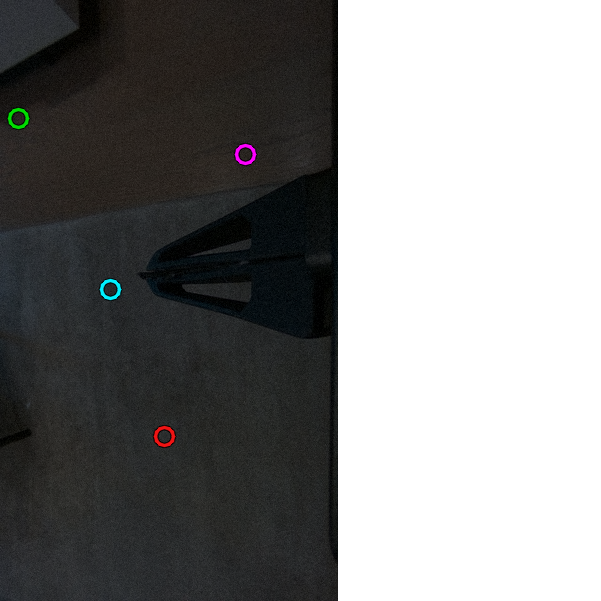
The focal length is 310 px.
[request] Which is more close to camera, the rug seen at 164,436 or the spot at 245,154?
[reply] Should be the spot at 245,154.
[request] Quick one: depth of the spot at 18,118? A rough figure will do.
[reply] It's roughly 1066 millimeters from the lens.
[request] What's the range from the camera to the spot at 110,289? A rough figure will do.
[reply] 915 millimeters from the camera.
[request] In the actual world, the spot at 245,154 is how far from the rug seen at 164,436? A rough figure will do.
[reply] Roughly 778 millimeters in a straight line.
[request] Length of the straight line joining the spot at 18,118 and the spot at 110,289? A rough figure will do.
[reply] Roughly 735 millimeters in a straight line.
